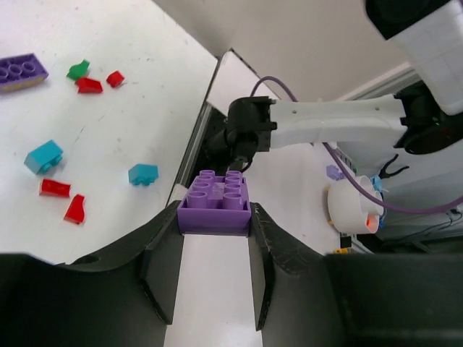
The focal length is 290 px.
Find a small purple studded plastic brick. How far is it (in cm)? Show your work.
Pixel: (214, 207)
Endpoints: (182, 201), (249, 203)
Apparent size = √((249 - 182)² + (203 - 201)²) = 67 px
Real size ≈ 3.2 cm
Depth = focal length × real size / apparent size = 290 × 3.2 / 67 = 13.9 cm
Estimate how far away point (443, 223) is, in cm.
206.8
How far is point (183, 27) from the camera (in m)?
0.655
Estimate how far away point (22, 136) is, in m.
0.341
